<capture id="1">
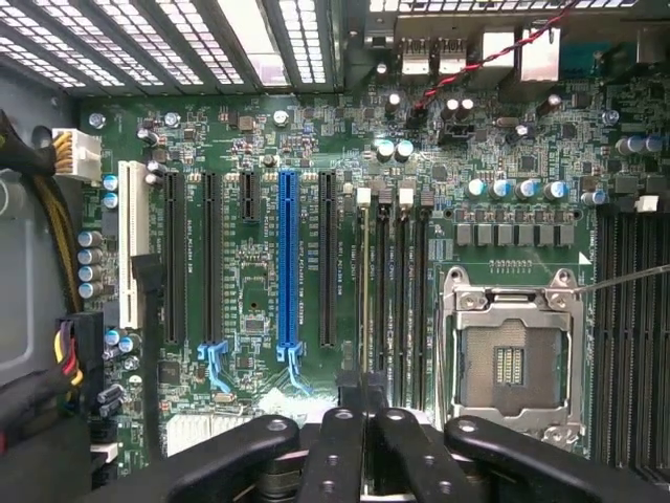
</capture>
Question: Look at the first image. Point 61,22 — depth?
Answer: 14.8 centimeters.

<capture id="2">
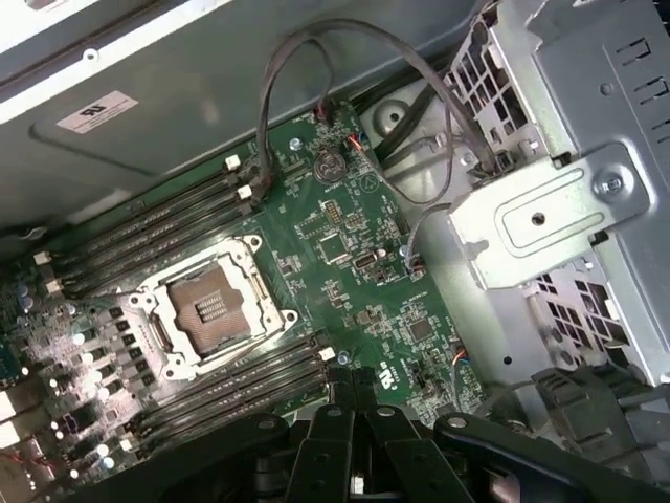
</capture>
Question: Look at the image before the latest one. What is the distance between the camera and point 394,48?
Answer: 20.1 centimeters.

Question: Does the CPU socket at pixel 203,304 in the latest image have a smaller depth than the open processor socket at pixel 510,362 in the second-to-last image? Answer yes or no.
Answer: No.

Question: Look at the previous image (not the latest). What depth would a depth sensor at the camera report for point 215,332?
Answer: 21.8 centimeters.

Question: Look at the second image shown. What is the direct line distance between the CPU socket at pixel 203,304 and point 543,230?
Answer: 21.2 centimeters.

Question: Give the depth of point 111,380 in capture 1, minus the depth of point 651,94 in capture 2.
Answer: 4.1 centimeters.

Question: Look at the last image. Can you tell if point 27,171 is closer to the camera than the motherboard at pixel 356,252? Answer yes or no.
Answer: Yes.

